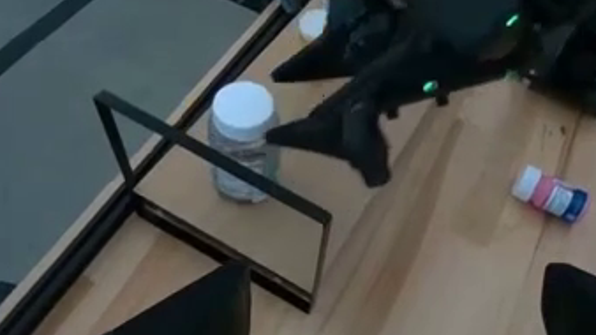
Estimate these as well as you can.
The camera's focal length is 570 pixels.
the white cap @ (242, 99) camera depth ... 466 millimeters
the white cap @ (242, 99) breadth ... 49 millimeters
